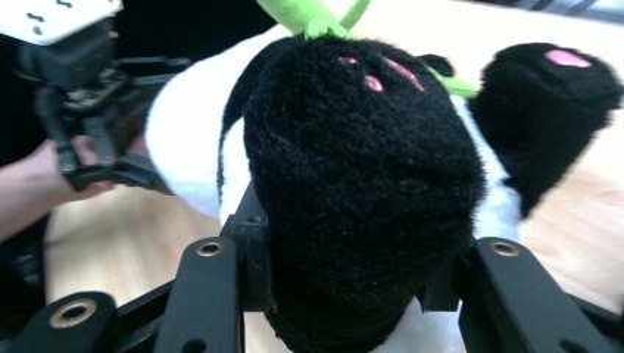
<question>Identify whichever of the spot at pixel (489,274) and the spot at pixel (55,227) lies farther from the camera. Format: JSON</question>
<answer>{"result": "spot at pixel (55,227)"}</answer>
<question>Give the depth of the spot at pixel (620,147) relative to the camera. I need it in inches. Format: JSON</question>
<answer>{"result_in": 9.3}</answer>
<question>Say the depth of the spot at pixel (94,221). I need it in inches. Format: JSON</question>
<answer>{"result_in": 15.1}</answer>
